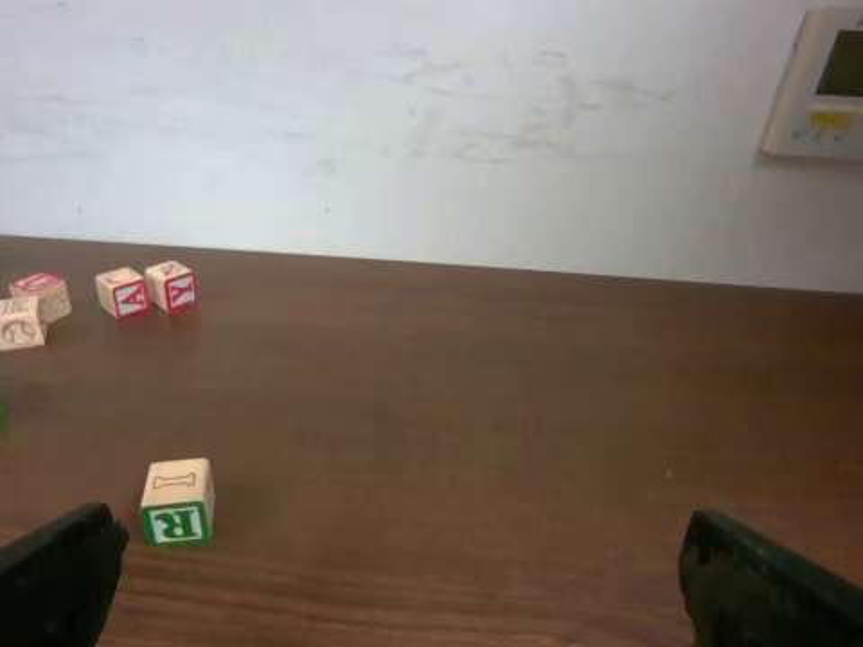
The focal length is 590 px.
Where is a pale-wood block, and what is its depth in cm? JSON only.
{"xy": [17, 322], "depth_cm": 43.1}
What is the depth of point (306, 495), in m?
0.33
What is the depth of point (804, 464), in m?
0.38
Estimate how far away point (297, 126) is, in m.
0.56
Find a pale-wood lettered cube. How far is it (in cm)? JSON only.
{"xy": [177, 505], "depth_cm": 28.0}
